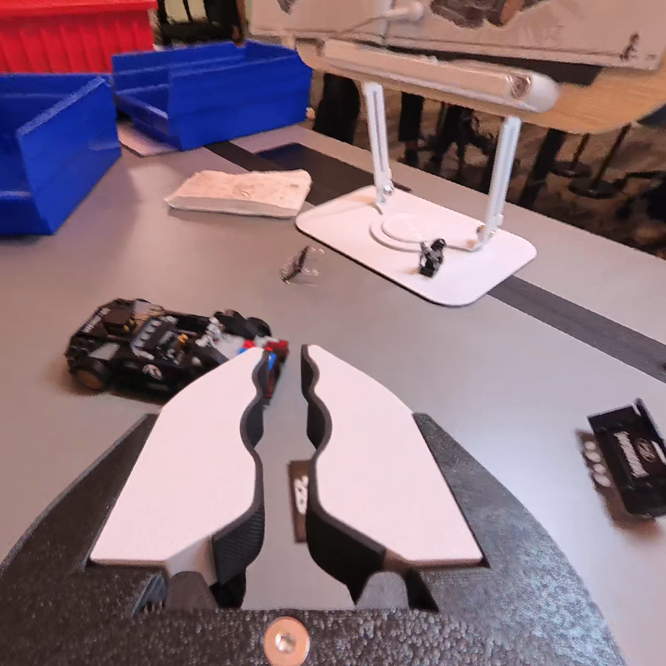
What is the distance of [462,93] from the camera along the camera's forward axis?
30.7 cm

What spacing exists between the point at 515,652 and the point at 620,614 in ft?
0.646

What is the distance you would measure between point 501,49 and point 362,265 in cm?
18.4

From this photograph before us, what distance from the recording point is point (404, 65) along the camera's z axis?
1.039ft

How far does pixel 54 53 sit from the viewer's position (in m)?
0.665

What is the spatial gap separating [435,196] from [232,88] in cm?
36.6

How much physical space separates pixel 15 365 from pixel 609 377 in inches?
17.67

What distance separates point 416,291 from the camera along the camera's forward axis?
371mm

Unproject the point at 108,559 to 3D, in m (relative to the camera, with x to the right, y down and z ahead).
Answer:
(-0.037, 0.038, 0.055)

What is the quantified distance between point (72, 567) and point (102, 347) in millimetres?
232

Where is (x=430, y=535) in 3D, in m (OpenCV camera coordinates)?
(0.016, 0.036, 0.066)

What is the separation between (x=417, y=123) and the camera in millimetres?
2464

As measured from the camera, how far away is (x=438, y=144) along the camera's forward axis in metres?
2.345

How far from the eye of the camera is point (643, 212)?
2.258 metres

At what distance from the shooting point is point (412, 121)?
97.29 inches

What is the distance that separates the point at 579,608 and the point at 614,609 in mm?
187

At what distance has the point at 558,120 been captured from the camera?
0.280 metres

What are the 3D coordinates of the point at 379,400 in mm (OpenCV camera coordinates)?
(11, 19, 101)
